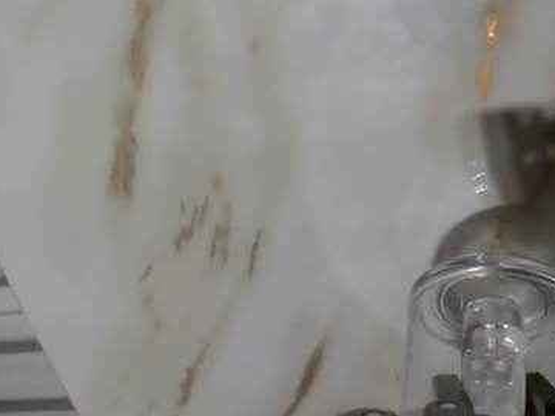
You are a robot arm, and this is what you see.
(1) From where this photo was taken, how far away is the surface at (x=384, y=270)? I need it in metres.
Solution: I'd say 0.342 m.
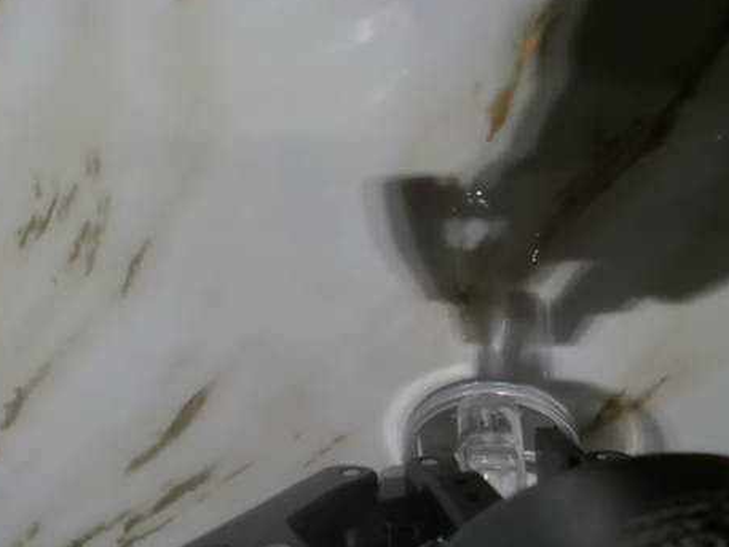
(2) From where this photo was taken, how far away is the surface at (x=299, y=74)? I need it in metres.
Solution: I'd say 0.226 m.
